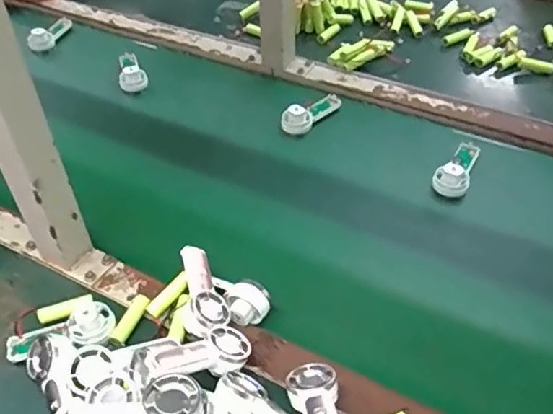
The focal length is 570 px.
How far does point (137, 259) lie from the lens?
601 mm

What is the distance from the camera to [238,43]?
2.958 feet

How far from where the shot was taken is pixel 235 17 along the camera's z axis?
37.67 inches

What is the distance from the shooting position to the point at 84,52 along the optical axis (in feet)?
3.019

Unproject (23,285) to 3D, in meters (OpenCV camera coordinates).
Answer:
(-0.253, 0.078, 0.565)

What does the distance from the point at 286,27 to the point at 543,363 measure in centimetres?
54.6

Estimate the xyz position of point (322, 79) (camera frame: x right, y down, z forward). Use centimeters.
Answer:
(6.8, -18.8, 83.3)

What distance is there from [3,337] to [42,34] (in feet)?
1.885

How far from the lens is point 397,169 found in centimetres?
68.0

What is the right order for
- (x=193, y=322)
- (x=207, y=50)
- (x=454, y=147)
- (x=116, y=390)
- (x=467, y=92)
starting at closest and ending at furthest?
(x=116, y=390)
(x=193, y=322)
(x=454, y=147)
(x=467, y=92)
(x=207, y=50)

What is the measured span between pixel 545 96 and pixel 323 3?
1.210ft

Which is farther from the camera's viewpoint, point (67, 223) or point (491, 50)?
point (491, 50)

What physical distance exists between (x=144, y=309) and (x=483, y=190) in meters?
0.399

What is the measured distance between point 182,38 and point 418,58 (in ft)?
1.252

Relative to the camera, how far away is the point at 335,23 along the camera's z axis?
92.0 centimetres

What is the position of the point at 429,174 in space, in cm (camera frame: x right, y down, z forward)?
(18.0, -3.8, 66.8)

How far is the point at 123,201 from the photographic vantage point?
0.635 meters

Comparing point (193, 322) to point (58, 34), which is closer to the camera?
point (193, 322)

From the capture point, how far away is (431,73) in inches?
32.90

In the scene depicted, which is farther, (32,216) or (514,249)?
(514,249)

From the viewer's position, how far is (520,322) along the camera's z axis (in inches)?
20.66

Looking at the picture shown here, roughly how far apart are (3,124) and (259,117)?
37.4 centimetres

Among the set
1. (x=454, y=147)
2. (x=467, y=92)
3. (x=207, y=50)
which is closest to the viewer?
(x=454, y=147)
